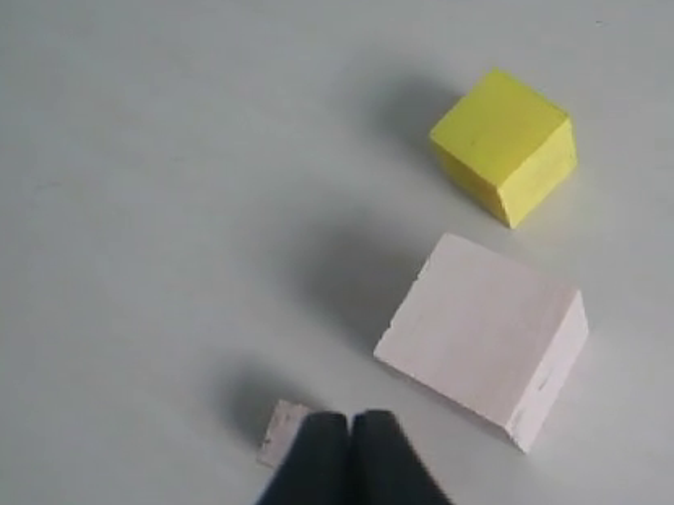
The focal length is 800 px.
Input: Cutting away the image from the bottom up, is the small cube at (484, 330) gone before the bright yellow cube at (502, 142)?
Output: Yes
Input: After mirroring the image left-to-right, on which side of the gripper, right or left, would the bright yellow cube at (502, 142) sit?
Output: Left
